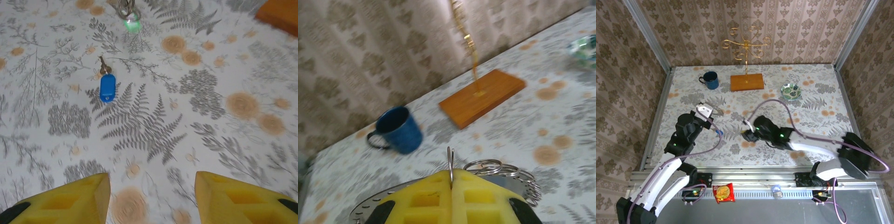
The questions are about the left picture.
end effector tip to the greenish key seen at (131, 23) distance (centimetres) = 31
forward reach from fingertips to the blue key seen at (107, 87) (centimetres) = 19
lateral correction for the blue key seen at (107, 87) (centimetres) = left 6
